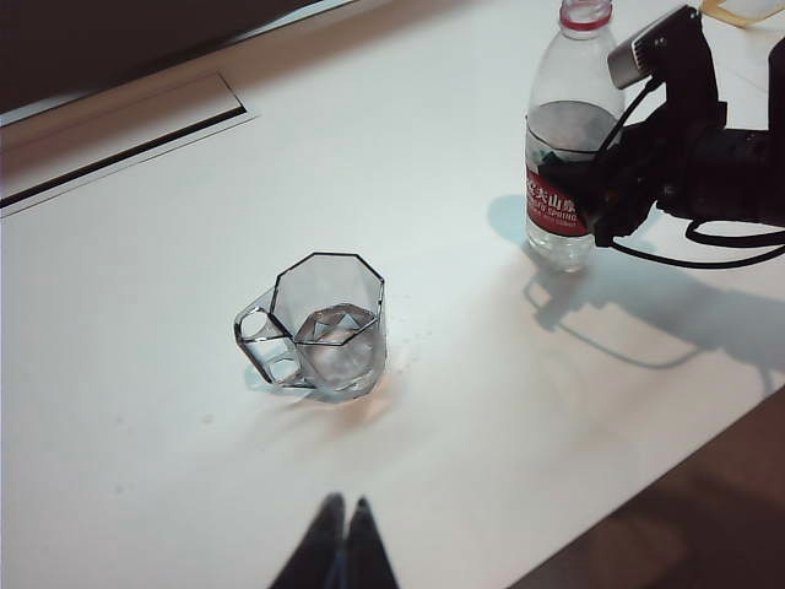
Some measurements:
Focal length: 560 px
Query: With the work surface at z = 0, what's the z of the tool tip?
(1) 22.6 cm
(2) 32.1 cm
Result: 2
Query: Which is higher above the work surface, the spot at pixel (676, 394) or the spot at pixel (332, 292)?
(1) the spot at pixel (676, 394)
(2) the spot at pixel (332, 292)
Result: 2
